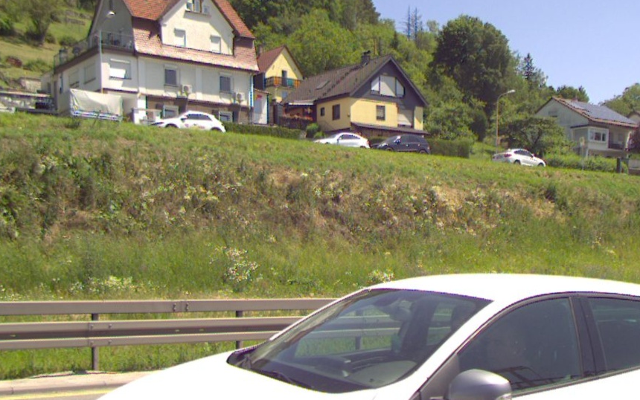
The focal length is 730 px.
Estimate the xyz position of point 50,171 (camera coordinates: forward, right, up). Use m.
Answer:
(22.69, -8.24, 0.81)

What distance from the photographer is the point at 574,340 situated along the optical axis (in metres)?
3.50

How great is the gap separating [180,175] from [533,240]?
18.2 m

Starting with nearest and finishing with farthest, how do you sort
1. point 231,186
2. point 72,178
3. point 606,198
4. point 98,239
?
point 98,239 → point 72,178 → point 231,186 → point 606,198

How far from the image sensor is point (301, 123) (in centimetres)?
6660

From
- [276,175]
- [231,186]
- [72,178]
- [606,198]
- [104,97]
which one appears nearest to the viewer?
[72,178]

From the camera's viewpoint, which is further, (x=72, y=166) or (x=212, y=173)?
(x=212, y=173)

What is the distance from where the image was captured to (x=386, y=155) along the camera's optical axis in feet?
135

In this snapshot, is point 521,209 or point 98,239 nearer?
point 98,239

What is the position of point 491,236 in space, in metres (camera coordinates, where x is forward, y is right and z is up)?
(33.84, 7.97, -1.64)

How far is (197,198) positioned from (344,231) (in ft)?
22.3

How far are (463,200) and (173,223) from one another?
674 inches

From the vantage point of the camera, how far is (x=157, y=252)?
824 inches

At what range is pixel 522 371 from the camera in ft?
10.8

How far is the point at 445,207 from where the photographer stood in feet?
118

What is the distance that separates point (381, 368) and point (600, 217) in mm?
39848

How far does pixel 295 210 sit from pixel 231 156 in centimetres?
437

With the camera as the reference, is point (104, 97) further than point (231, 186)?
Yes

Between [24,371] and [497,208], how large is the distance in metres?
32.0

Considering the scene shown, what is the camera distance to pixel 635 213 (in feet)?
139

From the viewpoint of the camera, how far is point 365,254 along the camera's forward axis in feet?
93.0

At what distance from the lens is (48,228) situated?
21.5 meters

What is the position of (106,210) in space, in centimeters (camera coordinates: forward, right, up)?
(2319, -672, -32)
